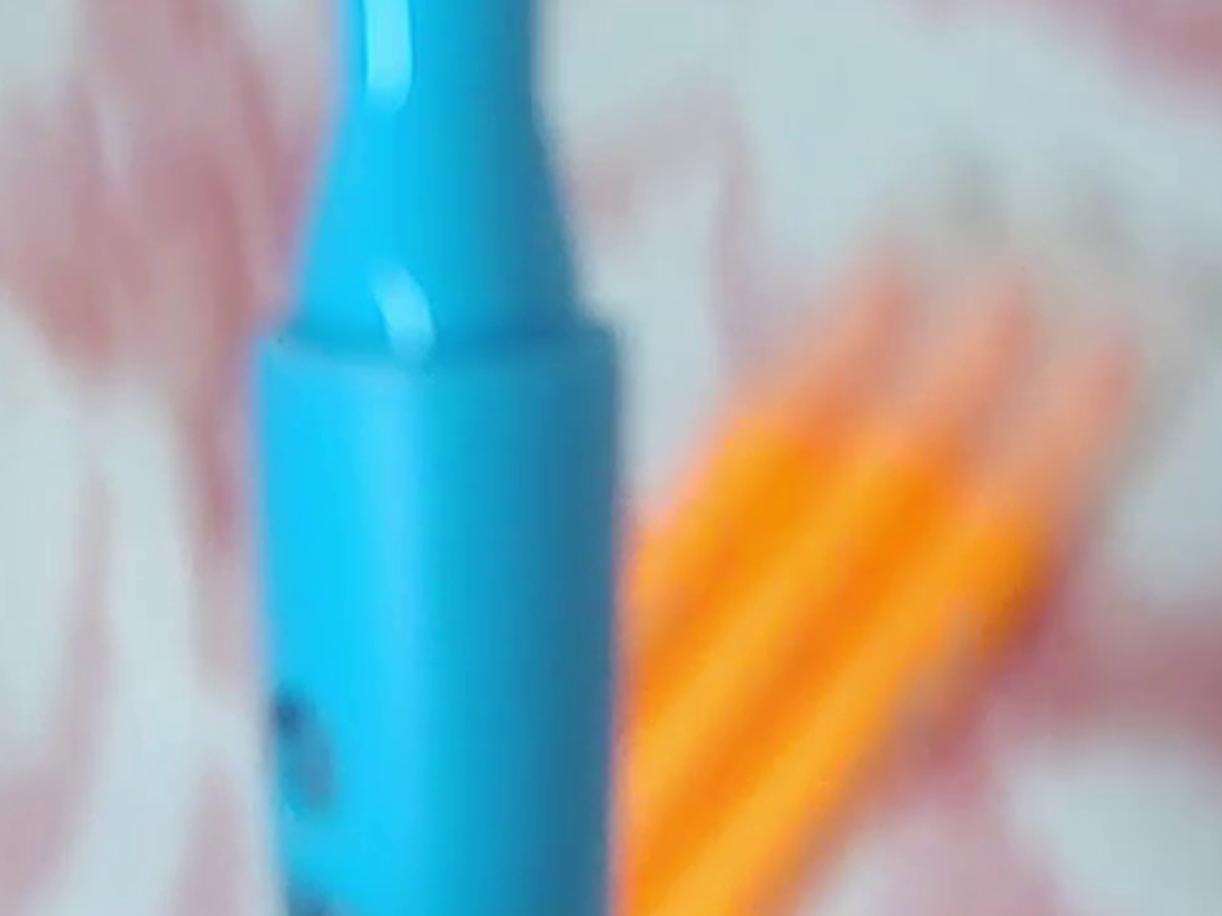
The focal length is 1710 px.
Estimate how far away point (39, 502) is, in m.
0.280
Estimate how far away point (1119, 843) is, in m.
0.184
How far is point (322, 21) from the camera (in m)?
0.281
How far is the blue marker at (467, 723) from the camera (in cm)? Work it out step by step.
Real span: about 1.3 cm
Edges: (266, 723), (613, 723)
Span in the image = 613 - 266 = 347 px
Depth = focal length * real span / span in the image = 1710 * 1.3 / 347 = 6.4 cm
